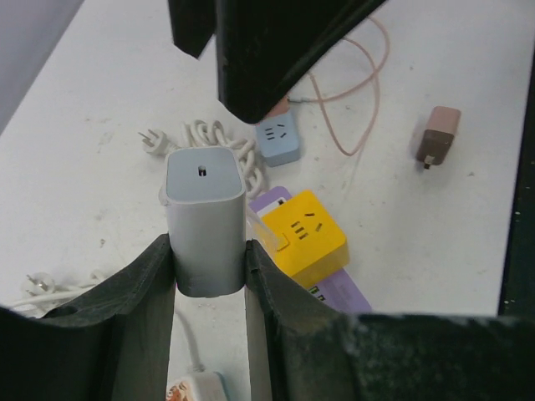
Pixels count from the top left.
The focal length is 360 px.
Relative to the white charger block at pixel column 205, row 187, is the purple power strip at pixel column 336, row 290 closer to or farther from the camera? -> Farther.
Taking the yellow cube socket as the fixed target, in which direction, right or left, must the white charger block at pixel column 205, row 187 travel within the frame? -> Right.
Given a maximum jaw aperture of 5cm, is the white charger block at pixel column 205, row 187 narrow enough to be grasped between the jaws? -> Yes.
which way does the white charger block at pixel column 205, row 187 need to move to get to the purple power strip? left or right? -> Right.
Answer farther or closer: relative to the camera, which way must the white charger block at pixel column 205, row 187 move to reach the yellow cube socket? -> Farther.
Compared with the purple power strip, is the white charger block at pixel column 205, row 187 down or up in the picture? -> Up.
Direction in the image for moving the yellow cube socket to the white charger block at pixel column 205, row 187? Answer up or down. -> Up.
